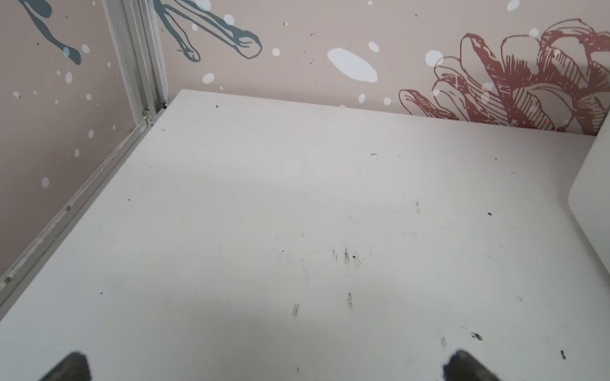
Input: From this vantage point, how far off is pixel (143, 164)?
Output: around 35.8 cm
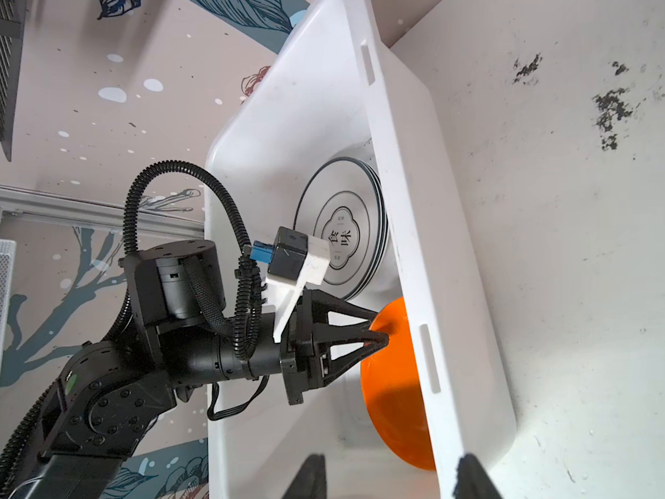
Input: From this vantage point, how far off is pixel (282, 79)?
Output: around 40.7 cm
